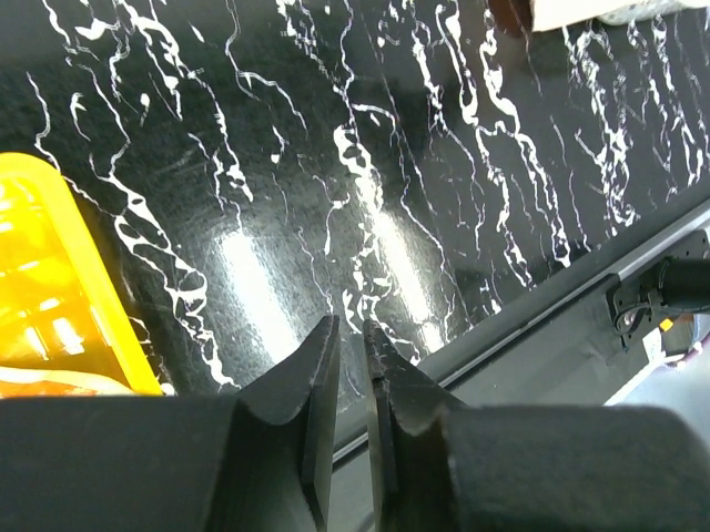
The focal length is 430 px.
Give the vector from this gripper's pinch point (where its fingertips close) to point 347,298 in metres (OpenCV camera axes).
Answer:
(-0.005, 0.003, 0.189)

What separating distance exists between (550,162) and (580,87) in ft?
0.32

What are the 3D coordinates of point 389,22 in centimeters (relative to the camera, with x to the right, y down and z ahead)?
(2.7, -20.4, 35.4)

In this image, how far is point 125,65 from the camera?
27.1cm

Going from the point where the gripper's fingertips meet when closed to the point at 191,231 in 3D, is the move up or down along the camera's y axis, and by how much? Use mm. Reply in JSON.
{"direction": "up", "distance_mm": 45}

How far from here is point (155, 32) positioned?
0.28 m

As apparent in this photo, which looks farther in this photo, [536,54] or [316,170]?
[536,54]

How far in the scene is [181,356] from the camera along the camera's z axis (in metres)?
0.29

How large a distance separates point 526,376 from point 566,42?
345 mm

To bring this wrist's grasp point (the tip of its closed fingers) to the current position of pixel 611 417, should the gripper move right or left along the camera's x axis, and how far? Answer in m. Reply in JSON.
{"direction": "right", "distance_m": 0.022}

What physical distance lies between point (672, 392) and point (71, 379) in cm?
62.1

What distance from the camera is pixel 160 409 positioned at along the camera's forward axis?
0.110 feet

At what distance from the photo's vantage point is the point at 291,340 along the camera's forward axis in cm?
31.9

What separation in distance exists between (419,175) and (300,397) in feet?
1.03

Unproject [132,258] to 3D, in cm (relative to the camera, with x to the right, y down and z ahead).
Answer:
(-14.2, -0.7, 27.3)

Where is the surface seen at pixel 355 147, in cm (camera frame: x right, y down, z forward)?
(-0.1, -9.6, 34.1)

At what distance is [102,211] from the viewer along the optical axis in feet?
0.87

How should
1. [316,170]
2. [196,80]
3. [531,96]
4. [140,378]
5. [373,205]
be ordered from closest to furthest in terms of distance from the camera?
[140,378] → [196,80] → [316,170] → [373,205] → [531,96]

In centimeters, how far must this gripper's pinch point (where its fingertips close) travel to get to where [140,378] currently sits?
13.5

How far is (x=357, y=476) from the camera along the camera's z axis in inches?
13.38

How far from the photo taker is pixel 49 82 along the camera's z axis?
0.833 ft

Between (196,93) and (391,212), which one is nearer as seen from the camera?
(196,93)

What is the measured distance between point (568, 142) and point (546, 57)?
88 mm

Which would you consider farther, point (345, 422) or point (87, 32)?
point (345, 422)

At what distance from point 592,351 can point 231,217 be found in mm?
394

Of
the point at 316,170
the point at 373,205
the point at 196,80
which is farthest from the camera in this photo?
the point at 373,205

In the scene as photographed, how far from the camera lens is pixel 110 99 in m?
0.27
